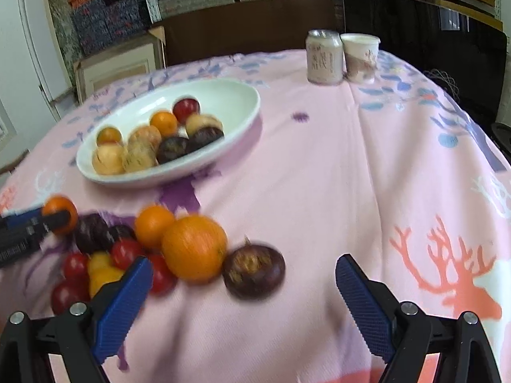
Jaw opening for the dark brown fruit at (253, 273)? No need to be exact. -> Approximately 4 cm.
The plate and the dark brown fruit at (253, 273): which one is nearer to the camera? -> The dark brown fruit.
How wide is the orange at (195, 243), so I know how far to open the claw? No need to be exact. -> Approximately 4 cm.
How far does the camera sit from the cup? No need to be exact. -> Approximately 33 cm.
What depth would a depth sensor at the camera report for the orange at (195, 243)? No need to be exact. -> Approximately 15 cm.
